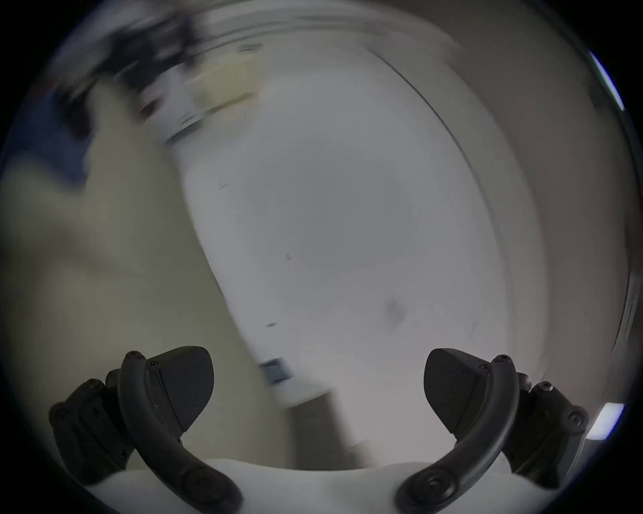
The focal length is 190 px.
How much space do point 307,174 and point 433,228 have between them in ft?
2.773

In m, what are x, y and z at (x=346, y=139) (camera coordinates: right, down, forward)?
(0.157, -0.749, 1.050)

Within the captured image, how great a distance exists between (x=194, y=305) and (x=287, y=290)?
43.1 cm

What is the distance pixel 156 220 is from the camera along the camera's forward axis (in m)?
0.483

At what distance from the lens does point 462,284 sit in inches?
41.71

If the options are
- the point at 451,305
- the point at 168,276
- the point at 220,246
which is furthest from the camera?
the point at 451,305

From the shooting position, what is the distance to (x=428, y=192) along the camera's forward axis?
1097 millimetres

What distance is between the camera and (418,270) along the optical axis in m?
1.024

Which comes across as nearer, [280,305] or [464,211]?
[280,305]

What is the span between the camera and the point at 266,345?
32.92 inches

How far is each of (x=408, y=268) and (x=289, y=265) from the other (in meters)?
0.660

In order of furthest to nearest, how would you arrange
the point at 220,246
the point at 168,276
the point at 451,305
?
the point at 451,305
the point at 220,246
the point at 168,276

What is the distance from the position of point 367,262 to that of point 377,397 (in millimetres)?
793

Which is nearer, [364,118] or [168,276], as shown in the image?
[168,276]

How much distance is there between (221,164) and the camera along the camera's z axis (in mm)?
911

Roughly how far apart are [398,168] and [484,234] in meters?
0.889

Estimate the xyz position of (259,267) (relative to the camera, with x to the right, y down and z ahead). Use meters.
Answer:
(-0.302, 0.051, 0.886)

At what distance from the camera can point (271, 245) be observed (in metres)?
0.908

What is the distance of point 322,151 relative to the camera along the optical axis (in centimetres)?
101.3

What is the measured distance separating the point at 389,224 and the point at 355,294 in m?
0.446

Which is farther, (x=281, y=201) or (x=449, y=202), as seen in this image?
(x=449, y=202)

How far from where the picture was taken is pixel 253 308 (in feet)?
2.805

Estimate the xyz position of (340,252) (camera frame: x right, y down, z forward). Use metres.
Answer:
(0.096, -0.023, 0.965)
